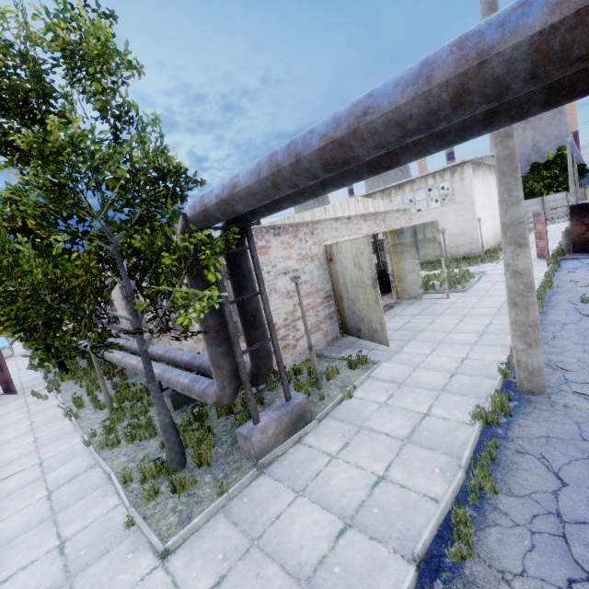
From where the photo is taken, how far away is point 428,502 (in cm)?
436

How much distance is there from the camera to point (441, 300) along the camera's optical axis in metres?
14.8

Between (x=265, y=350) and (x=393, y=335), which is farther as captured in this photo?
(x=393, y=335)

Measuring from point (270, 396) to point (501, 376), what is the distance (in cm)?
597

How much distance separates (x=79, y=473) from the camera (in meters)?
6.96

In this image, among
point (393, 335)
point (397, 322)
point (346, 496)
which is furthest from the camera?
point (397, 322)

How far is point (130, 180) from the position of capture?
18.8 feet

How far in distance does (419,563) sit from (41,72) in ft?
28.9

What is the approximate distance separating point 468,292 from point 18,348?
149 ft

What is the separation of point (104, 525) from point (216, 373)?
3.19 m

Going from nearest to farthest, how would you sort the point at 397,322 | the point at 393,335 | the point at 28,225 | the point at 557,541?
the point at 557,541, the point at 28,225, the point at 393,335, the point at 397,322

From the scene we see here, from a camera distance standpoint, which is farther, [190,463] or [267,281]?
[267,281]

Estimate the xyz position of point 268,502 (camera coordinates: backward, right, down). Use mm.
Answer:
(-5008, -446, 3529)

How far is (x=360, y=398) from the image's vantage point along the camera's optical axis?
7535 millimetres

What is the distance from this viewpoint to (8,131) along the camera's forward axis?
483 centimetres

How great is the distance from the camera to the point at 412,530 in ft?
13.2

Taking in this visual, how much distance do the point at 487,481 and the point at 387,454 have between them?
1.59m

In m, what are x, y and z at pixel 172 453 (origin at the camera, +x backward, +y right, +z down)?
(-6.24, -2.58, 3.36)

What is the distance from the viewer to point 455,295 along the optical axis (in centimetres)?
1510

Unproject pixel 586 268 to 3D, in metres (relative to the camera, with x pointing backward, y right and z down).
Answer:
(-14.76, 14.64, -1.31)

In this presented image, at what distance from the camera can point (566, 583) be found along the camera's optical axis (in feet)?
10.3

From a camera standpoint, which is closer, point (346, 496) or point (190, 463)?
point (346, 496)

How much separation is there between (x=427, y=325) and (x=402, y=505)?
8445 millimetres
